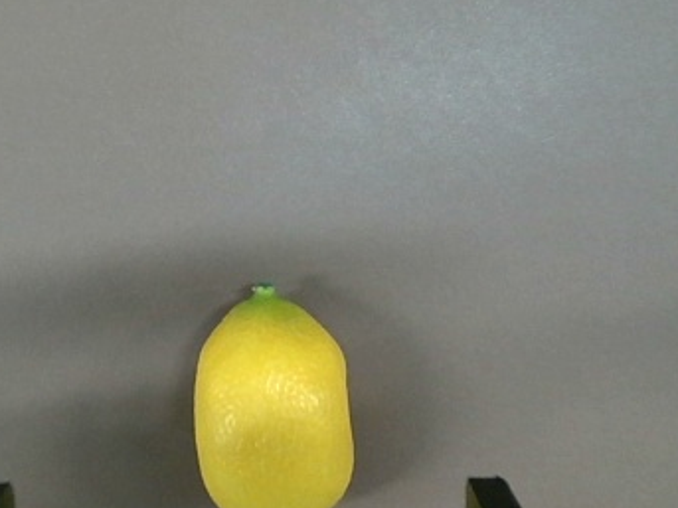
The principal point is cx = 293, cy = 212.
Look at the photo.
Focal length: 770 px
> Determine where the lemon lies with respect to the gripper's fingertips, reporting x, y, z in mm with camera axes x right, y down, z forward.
(4, 6, 100)
